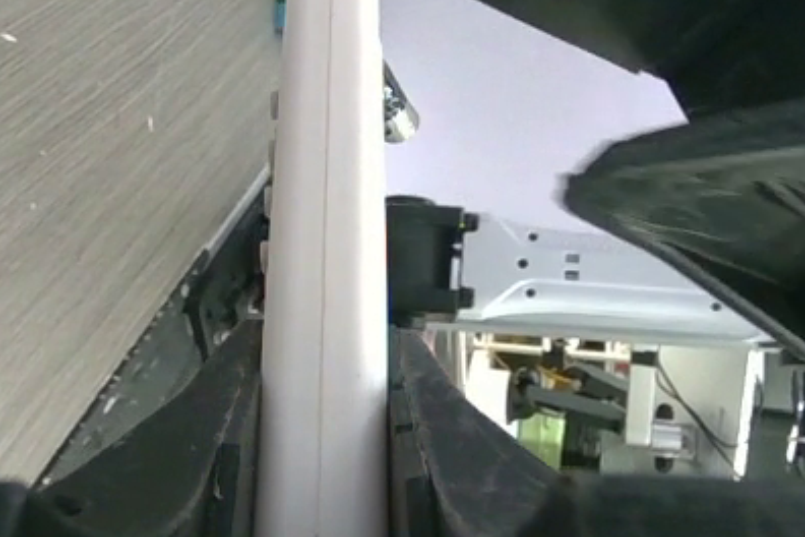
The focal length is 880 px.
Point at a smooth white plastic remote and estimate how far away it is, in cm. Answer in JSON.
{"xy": [328, 141], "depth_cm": 13.0}
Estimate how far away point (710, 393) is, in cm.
103.3
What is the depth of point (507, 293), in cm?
53.4
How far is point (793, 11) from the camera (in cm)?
21.2
